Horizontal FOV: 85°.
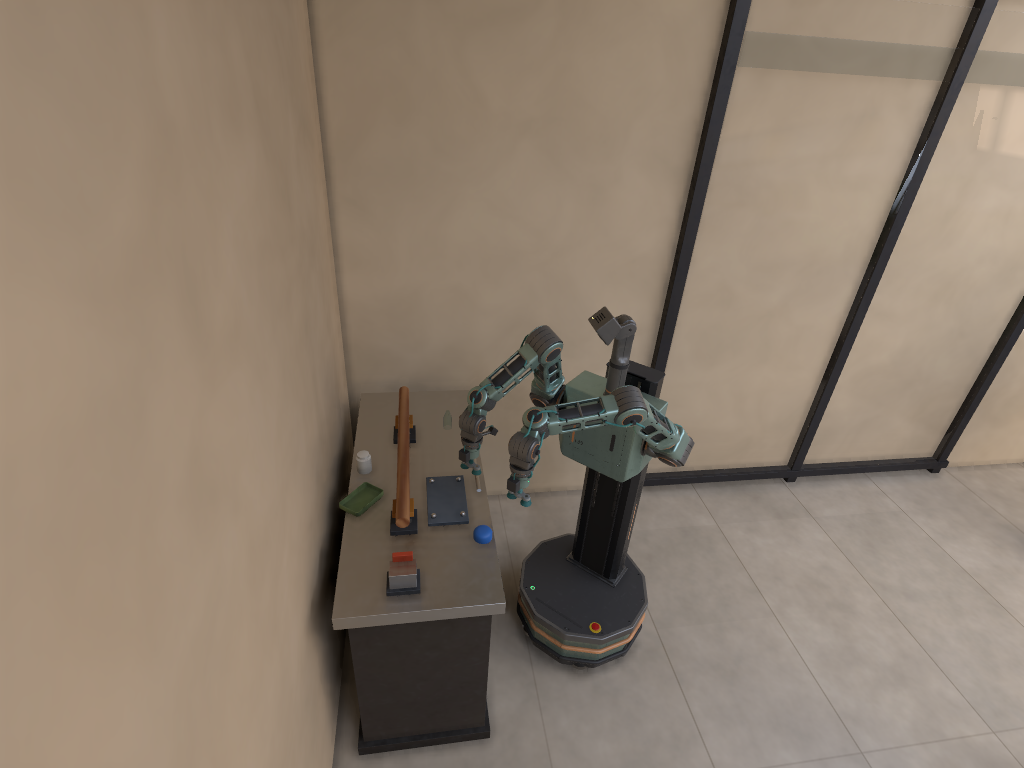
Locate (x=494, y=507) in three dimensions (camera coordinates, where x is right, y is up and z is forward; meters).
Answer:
(-0.099, -0.697, 3.173)

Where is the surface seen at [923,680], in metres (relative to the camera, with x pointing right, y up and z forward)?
(1.781, -1.283, 2.432)

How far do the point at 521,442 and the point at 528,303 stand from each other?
1284mm

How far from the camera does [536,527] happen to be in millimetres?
3062

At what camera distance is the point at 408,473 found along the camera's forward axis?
1.963 meters

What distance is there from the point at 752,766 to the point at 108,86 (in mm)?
2657

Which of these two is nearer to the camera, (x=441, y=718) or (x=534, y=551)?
(x=441, y=718)

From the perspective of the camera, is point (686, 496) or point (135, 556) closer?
point (135, 556)

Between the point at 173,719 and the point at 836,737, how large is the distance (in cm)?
243.6

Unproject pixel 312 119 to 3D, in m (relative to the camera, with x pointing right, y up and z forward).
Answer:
(-0.703, 0.932, 1.980)

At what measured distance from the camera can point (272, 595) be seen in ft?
4.194

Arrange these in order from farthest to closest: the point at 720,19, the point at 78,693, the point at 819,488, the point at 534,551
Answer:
1. the point at 819,488
2. the point at 534,551
3. the point at 720,19
4. the point at 78,693

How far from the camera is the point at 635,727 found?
218.7 centimetres

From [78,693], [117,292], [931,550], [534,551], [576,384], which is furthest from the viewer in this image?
[931,550]

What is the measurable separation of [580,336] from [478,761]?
1.837m

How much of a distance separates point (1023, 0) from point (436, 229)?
2.580 m

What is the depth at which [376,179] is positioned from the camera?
2267mm

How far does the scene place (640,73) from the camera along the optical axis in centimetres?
221.5

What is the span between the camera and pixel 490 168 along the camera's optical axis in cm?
231.4

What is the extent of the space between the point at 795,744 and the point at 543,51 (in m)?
2.823

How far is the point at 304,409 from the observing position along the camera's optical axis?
169.7 cm

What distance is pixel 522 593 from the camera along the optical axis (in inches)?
94.09

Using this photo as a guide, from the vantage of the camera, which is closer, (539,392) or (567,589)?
(539,392)
